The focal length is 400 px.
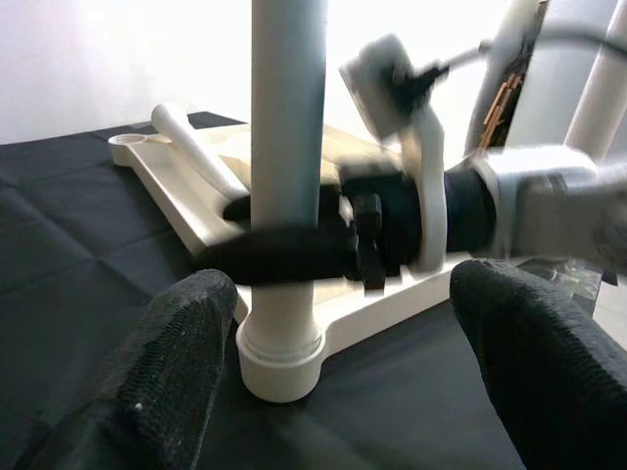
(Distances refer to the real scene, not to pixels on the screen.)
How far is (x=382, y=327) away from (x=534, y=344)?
0.24 m

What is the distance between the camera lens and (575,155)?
0.20 metres

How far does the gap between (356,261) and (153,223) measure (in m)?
0.31

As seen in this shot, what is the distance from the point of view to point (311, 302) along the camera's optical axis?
23.2cm

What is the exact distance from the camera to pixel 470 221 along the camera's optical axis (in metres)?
0.20

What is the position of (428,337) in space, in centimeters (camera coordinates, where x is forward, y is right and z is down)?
(30.4, 8.9, 8.0)

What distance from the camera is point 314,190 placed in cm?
19.2

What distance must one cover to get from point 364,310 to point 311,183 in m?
0.12

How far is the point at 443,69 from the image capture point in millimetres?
167

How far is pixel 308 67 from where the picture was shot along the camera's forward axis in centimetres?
16.8

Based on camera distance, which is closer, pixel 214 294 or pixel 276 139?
pixel 214 294

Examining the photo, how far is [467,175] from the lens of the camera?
0.21 meters

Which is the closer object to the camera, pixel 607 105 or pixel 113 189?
pixel 607 105

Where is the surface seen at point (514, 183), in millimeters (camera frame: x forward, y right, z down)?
(197, 101, -25)

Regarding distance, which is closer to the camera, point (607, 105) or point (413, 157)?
point (413, 157)

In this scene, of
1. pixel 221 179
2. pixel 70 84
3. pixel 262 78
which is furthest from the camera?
pixel 70 84

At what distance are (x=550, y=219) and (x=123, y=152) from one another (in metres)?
0.54

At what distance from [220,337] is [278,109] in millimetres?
116

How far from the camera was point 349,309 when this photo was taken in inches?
10.74

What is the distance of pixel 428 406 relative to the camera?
25.0 centimetres

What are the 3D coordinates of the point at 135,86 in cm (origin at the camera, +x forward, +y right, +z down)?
(75.5, -34.0, -28.2)

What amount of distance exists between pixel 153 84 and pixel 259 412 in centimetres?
73.2

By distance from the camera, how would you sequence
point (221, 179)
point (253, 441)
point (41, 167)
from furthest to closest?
point (41, 167) → point (221, 179) → point (253, 441)
